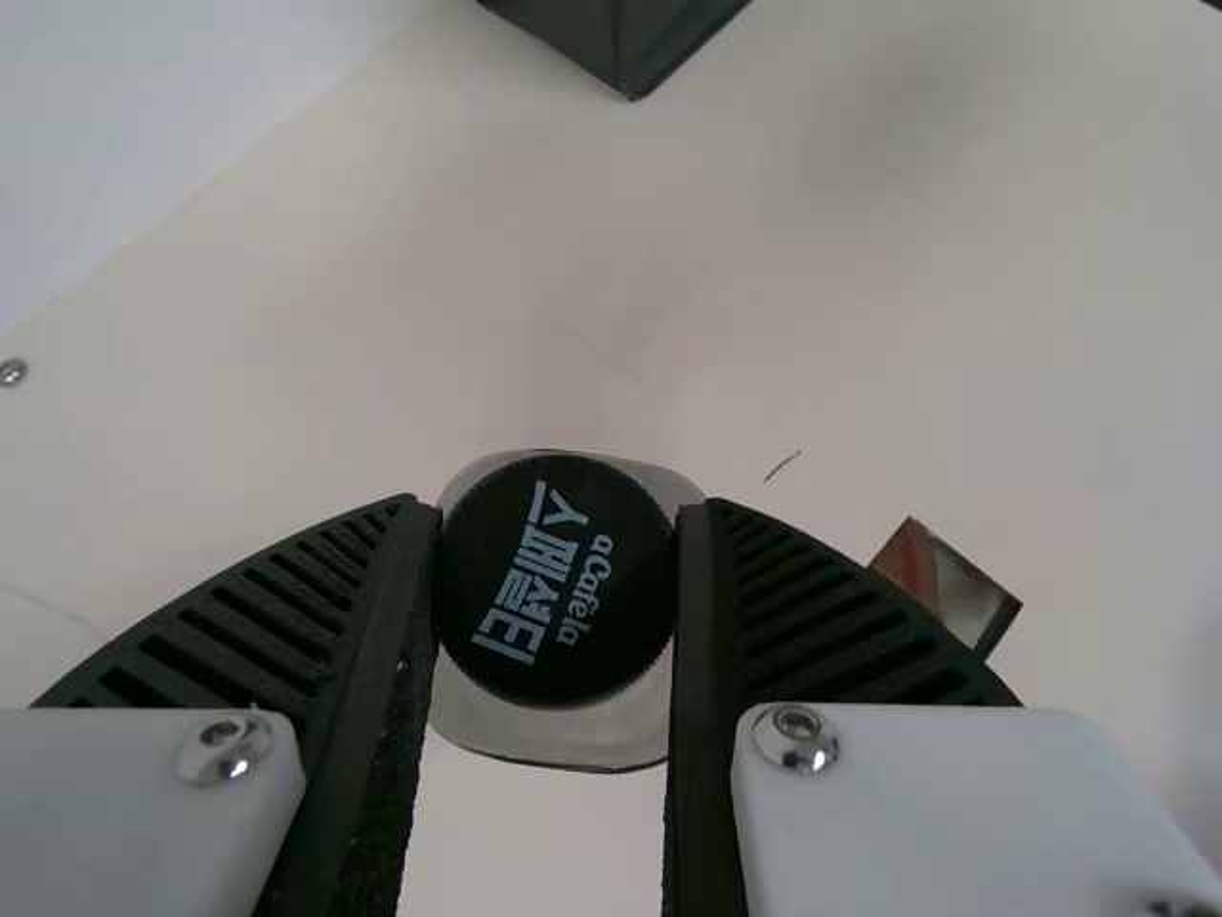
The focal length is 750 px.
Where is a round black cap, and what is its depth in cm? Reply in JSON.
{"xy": [554, 574], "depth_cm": 11.3}
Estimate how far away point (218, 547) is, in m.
0.320
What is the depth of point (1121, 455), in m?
0.338
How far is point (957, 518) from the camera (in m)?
0.328
